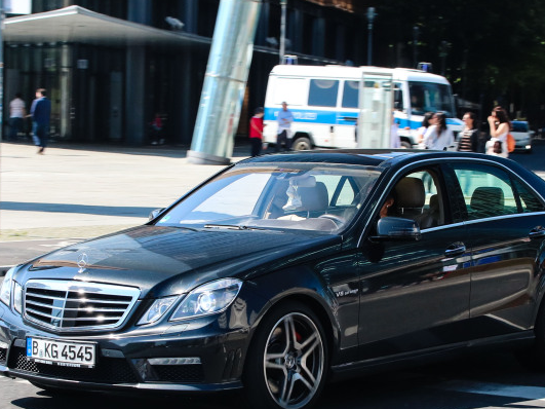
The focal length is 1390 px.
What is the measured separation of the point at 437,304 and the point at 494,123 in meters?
20.3

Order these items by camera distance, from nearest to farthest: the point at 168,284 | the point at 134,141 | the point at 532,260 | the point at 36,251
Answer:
the point at 168,284
the point at 532,260
the point at 36,251
the point at 134,141

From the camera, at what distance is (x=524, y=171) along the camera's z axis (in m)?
9.77

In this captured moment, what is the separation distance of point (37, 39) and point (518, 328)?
46.2 meters

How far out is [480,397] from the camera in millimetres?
8517

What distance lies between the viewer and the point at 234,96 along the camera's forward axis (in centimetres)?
3949

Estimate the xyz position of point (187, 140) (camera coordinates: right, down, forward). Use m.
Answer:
(-3.58, -2.69, 58.76)

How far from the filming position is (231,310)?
7.19 m

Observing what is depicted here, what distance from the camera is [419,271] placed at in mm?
8339

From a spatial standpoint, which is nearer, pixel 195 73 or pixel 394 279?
pixel 394 279

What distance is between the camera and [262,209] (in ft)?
27.8

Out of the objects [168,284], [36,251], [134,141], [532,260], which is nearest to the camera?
[168,284]

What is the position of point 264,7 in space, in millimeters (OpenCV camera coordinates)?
(-379, -9042, 64734)

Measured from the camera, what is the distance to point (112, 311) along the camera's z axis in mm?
7239

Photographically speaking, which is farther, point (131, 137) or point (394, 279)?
point (131, 137)

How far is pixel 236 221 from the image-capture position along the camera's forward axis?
8409 mm

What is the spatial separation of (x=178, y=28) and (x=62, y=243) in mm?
37483

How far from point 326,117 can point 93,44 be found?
1486cm

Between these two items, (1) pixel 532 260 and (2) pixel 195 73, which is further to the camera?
(2) pixel 195 73

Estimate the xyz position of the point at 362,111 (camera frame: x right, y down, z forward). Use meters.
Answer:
(2.67, -2.74, 41.44)

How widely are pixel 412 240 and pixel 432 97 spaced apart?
1396 inches

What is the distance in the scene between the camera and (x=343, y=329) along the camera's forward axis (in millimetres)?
7791

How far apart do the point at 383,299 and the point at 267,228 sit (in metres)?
0.79
